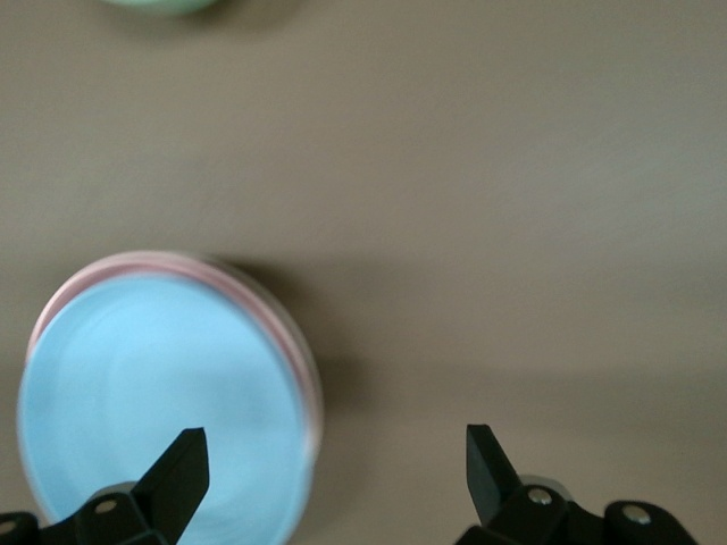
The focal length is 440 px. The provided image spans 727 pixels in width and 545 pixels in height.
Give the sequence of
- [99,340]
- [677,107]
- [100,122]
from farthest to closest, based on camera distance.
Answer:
[100,122] → [99,340] → [677,107]

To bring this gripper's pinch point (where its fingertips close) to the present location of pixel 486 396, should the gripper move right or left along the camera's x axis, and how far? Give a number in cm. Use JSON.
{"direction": "right", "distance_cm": 8.8}

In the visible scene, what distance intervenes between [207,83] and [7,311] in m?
0.238

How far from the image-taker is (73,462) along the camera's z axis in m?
0.286

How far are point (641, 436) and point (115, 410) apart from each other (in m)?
0.339

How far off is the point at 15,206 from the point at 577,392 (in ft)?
1.381

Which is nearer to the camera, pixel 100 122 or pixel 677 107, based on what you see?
pixel 677 107

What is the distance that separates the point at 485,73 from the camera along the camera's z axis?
10.47 inches

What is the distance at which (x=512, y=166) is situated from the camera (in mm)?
268

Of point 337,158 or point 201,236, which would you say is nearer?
point 337,158

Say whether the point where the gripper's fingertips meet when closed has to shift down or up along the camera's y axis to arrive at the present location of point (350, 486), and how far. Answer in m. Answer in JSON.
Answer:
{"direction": "down", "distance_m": 0.088}

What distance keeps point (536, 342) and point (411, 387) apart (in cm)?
8.5

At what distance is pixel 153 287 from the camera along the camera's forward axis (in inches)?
10.58

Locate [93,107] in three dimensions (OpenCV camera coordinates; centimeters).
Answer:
(-19.5, -12.0, 31.1)

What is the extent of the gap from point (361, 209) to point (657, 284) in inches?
7.26

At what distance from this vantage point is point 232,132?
296 millimetres

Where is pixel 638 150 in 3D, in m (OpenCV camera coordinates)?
(0.159, -0.072, 0.255)

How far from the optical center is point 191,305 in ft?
0.893

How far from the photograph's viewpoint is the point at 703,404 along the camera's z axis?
0.854 ft

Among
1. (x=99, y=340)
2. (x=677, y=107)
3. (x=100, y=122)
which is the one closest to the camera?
(x=677, y=107)

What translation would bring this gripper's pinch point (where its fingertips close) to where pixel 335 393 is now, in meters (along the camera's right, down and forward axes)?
(-0.010, 0.021, 0.135)

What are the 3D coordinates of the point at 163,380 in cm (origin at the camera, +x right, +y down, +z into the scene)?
(-13.3, 7.0, 28.6)

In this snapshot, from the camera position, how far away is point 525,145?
0.265 meters

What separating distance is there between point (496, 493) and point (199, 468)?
0.305 ft

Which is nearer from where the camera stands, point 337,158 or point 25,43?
point 337,158

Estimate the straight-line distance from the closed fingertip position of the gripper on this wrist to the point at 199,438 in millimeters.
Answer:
49

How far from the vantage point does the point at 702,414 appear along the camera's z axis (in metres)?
0.261
